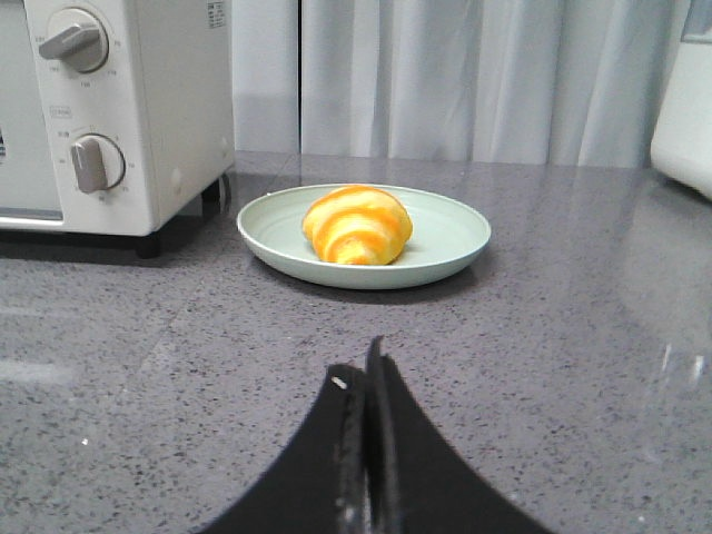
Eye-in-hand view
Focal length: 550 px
In this image, the depth of the spot at x=596, y=20 is roughly 26.9 inches.
The image puts the spot at x=289, y=79 at a depth of 28.7 inches.
Checking the spot at x=432, y=328 against the spot at x=545, y=172, the one with less depth is the spot at x=432, y=328.
In the depth comparison of the spot at x=124, y=484 and the spot at x=40, y=246, the closer one is the spot at x=124, y=484.
